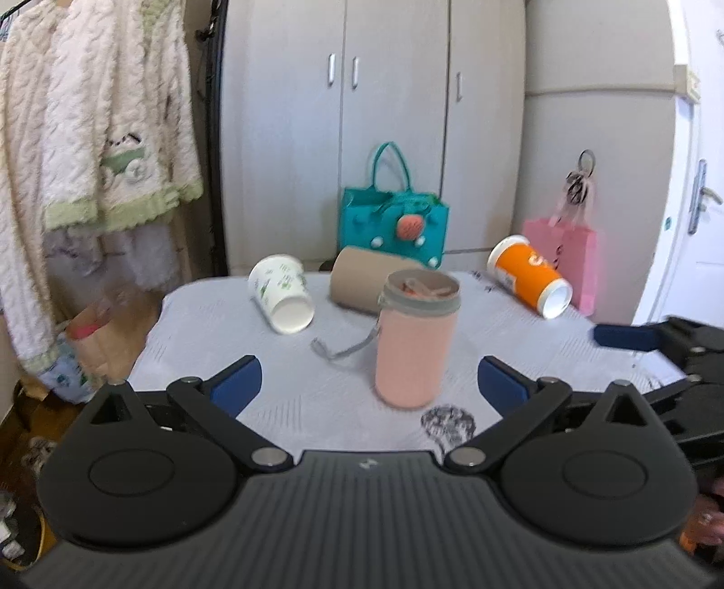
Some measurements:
Q: Does the pink cup at (418, 320) come in wider than 0.02 m?
A: Yep.
Q: Does moving the orange cup at (516, 264) to where the pink cup at (418, 320) is mean moving it farther from the camera or closer to the camera?
A: closer
Q: Direction in the image for moving the teal bag at (406, 224) to the white patterned cloth at (312, 403)? Answer up or down.
A: down
Q: Which side of the teal bag at (406, 224) is the orange cup at (516, 264) on in the image, left or right?
A: right
Q: in the photo, does the teal bag at (406, 224) have to go down or up to get to the pink cup at (418, 320)?
A: down
Q: Moving the white patterned cloth at (312, 403) horizontally to reach the pink bag at (566, 242): right or left?
A: right
